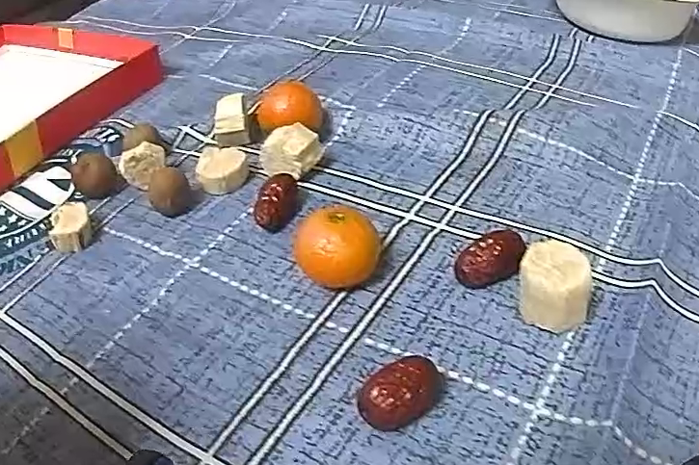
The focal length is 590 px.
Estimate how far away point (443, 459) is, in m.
0.18
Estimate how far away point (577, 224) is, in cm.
26.2
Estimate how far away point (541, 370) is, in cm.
20.6
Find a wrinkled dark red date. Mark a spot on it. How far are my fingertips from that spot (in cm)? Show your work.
Where the fingertips would meet: at (430, 461), depth ~ 12.9 cm
Wrinkled dark red date: at (403, 390), depth ~ 18.2 cm
Forward = object depth - fingertip depth = 18.2 - 12.9 = 5.3 cm
Right of the fingertips ~ -0.8 cm
Down from the fingertips ~ -0.8 cm
Total distance = sqrt(forward**2 + right**2 + down**2) = sqrt(5.3**2 + (-0.8)**2 + (-0.8)**2) = 5.4 cm
